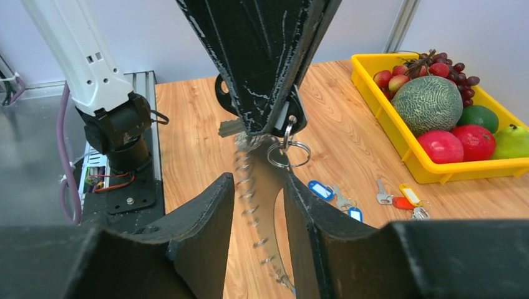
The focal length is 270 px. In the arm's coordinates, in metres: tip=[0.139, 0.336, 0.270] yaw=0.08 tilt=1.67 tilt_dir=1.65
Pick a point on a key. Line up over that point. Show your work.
Key: at (232, 127)
Where the gripper would land: (251, 180)
Gap right in the picture ≈ -0.011 m
Gap up in the picture ≈ 0.012 m
Picture right, in the arm's axes = (cos(yaw), sin(yaw)) = (cos(0.08), sin(0.08)) = (0.997, 0.080)
Picture up, in the arm's axes = (-sin(yaw), cos(yaw)) = (-0.080, 0.997)
Move = gap right × picture right + gap up × picture up = -0.011 × (0.997, 0.080) + 0.012 × (-0.080, 0.997) = (-0.012, 0.011) m
Target = tip + move = (0.139, 0.336) + (-0.012, 0.011) = (0.127, 0.347) m
Length of the move = √((-0.012)² + 0.011²) = 0.016 m
Already lined up (within 0.02 m)? 0.016 < 0.02, so yes
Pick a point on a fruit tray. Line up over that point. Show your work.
Fruit tray: at (428, 172)
Where the gripper would land: (251, 180)
Gap right in the picture ≈ 0.297 m
Gap up in the picture ≈ 0.196 m
Picture right, in the arm's axes = (cos(yaw), sin(yaw)) = (cos(0.08), sin(0.08)) = (0.997, 0.080)
Picture up, in the arm's axes = (-sin(yaw), cos(yaw)) = (-0.080, 0.997)
Move = gap right × picture right + gap up × picture up = 0.297 × (0.997, 0.080) + 0.196 × (-0.080, 0.997) = (0.280, 0.219) m
Target = tip + move = (0.139, 0.336) + (0.280, 0.219) = (0.419, 0.555) m
Length of the move = √(0.280² + 0.219²) = 0.355 m
Already lined up (within 0.02 m)? 0.355 ≥ 0.02, so no
